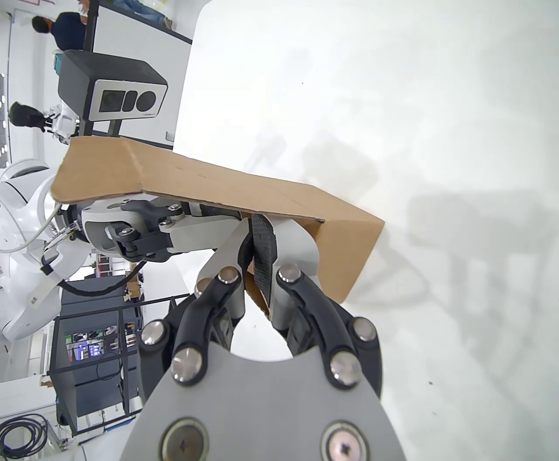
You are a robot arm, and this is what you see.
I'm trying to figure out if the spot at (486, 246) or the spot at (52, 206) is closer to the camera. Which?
the spot at (486, 246)
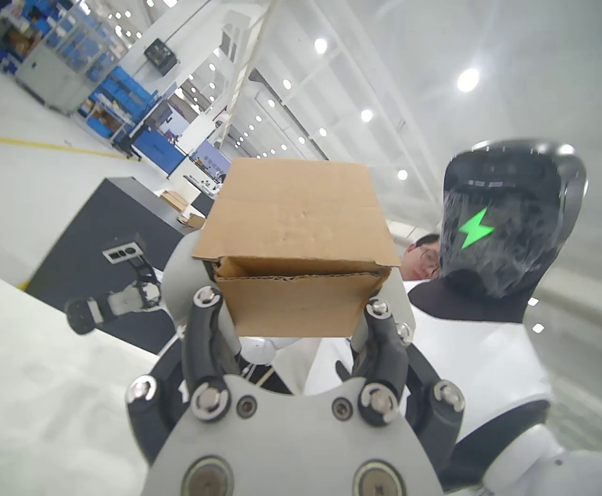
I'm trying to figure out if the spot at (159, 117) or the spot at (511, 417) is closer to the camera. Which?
the spot at (511, 417)
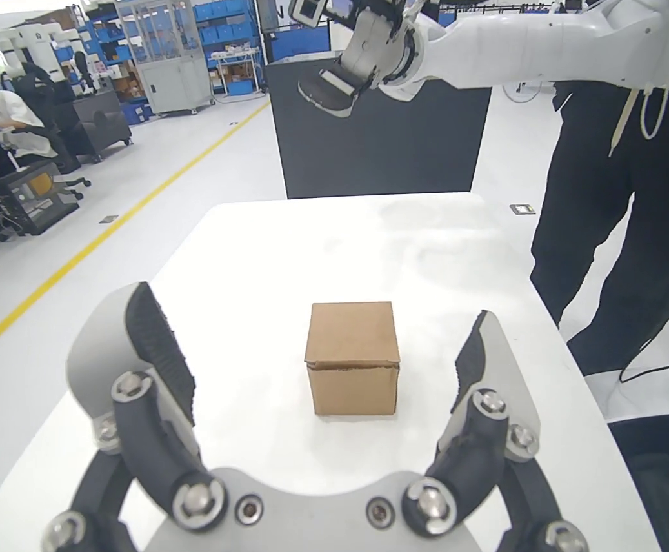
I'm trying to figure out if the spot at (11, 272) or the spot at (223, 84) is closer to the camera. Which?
the spot at (11, 272)
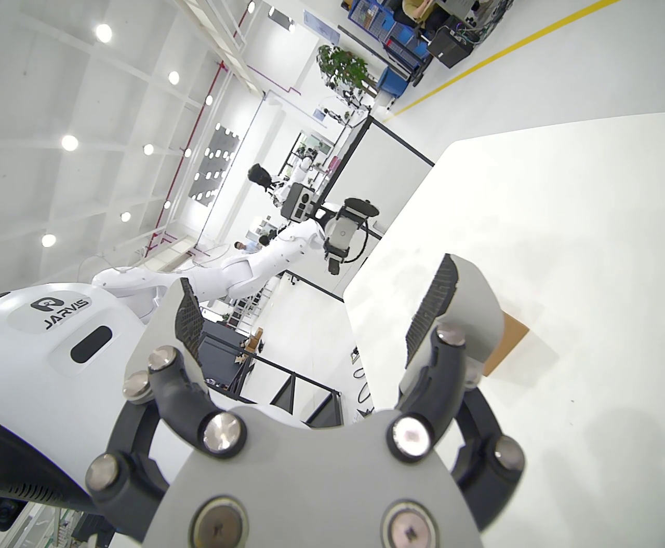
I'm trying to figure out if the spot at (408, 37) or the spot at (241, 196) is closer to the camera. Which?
the spot at (408, 37)
